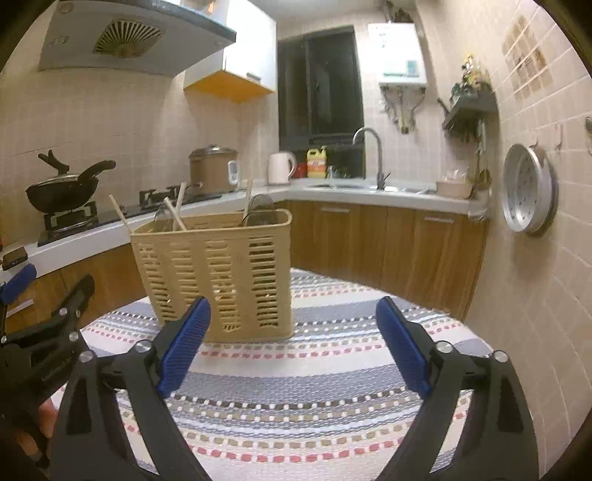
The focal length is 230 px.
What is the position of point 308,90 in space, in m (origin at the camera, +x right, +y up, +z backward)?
(0.101, 1.225, -1.550)

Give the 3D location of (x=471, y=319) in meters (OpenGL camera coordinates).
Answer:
(0.869, -0.380, -0.826)

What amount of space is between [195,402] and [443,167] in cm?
166.7

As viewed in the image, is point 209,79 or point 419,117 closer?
point 209,79

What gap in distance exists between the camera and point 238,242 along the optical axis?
0.718ft

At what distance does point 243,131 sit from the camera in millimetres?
1555

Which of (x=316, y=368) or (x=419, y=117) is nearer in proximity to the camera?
(x=316, y=368)

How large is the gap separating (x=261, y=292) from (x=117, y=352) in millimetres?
228

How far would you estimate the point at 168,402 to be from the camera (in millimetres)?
162

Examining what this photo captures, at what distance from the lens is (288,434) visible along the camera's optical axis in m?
0.144

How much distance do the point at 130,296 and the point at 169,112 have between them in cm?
108.1

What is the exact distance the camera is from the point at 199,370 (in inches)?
8.38

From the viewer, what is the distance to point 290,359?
0.773ft

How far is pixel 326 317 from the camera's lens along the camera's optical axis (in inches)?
12.05

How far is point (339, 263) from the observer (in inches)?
45.91

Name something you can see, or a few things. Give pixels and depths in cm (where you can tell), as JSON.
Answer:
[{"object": "metal steamer tray", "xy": [527, 192]}, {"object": "striped cloth", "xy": [315, 389], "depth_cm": 19.5}]

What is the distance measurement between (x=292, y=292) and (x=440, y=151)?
4.807ft

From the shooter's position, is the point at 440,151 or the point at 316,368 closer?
the point at 316,368
